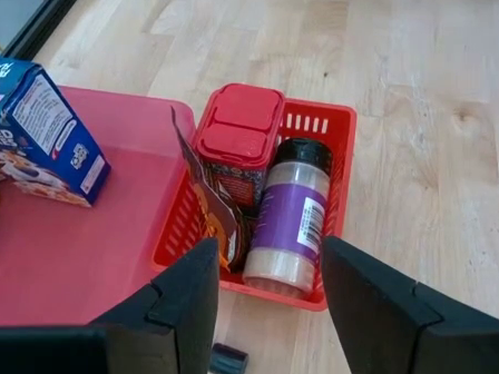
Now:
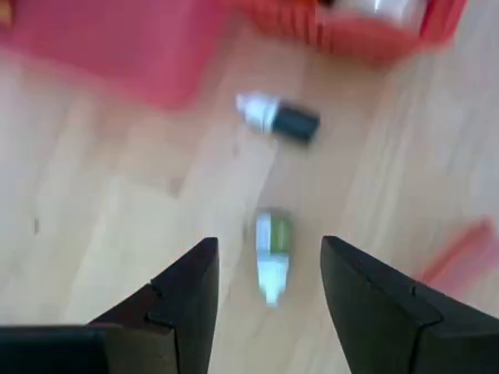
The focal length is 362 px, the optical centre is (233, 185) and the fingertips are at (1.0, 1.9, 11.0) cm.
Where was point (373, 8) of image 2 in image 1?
[273, 276]
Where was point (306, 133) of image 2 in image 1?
out of view
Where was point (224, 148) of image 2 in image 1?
out of view
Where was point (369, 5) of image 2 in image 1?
[269, 273]
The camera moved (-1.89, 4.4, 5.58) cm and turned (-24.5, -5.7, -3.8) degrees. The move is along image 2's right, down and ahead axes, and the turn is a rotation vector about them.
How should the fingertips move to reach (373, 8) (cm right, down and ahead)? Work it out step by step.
In image 1: (273, 276)
Lens distortion: small
With the camera's turn undone = (273, 276) rotated by (24.5, 5.7, 3.8) degrees = (309, 122)
Disparity in y = 122 - 8 = 114 px
Pixels from centre = 122 - 185 = -63 px
Depth = (focal length · move down - pixels from centre · move ahead) / disparity = (362 · 4.4 - (-63) · 5.58) / 114 = (1592.8 - (-351.54)) / 114 = 1944.34 / 114 = 17.1 cm
Right of the camera ≈ 6.7 cm
Down from the camera ≈ -8.4 cm
Offset = (right, down, depth) - fingertips = (6.7, -8.4, 17.1) - (1.0, 1.9, 11.0) = (5.7, -10.3, 6.1) cm
Is that point where the fingertips would close? no
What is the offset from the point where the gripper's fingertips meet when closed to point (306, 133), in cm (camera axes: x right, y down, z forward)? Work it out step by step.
In image 1: out of view, so can't triangulate
Depth by eye ≈ 20.0 cm
Right of the camera = (x - centre x) · depth / focal length = (306 - 233) · 20.0 / 362 = 4.0 cm
Down from the camera = (y - centre y) · depth / focal length = (133 - 185) · 20.0 / 362 = -2.9 cm
Offset = (right, down, depth) - fingertips = (4.0, -2.9, 20.0) - (1.0, 1.9, 11.0) = (3.0, -4.8, 9.0) cm
Is that point where the fingertips would close? no
